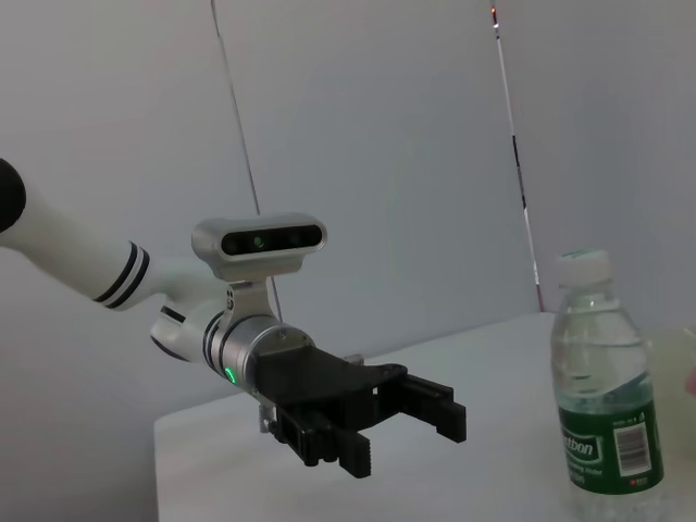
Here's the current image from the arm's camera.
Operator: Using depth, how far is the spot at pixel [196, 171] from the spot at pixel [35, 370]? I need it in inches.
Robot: around 12.7 in
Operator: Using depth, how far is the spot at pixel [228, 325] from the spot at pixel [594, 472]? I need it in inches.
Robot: around 10.4 in
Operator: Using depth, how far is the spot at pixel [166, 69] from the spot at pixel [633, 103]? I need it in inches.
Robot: around 22.4 in
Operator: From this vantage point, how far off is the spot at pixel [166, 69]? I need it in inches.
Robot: around 33.5 in
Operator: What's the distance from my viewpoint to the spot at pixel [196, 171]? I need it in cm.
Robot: around 87.2 cm
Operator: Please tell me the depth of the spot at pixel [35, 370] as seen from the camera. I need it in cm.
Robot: around 83.9 cm
